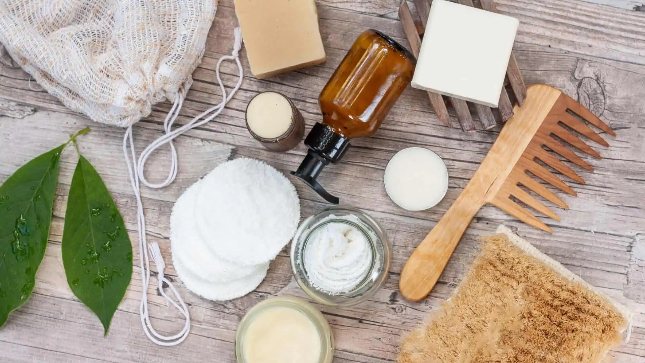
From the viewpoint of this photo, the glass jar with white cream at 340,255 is 39.6 cm away.
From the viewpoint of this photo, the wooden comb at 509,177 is 43.3 cm away.
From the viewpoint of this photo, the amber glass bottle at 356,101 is 40.2 cm away.
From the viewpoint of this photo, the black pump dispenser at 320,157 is 40.4 cm away.
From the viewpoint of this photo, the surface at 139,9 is 43.2 cm away.
